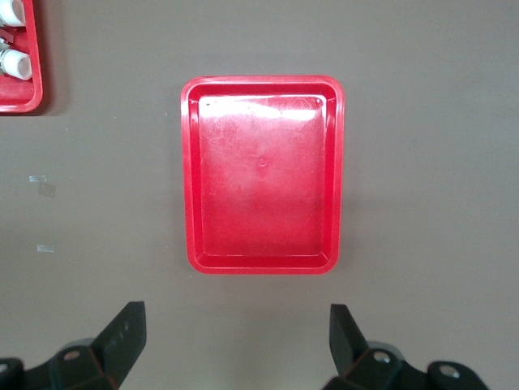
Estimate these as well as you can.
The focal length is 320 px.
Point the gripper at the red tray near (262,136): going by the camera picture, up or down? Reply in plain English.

Shift up, then it points at the red tray near (262,136).

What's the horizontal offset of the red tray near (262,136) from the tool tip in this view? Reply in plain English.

Looks like 1.6 cm right.

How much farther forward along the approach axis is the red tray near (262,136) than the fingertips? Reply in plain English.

39.1 cm or so.

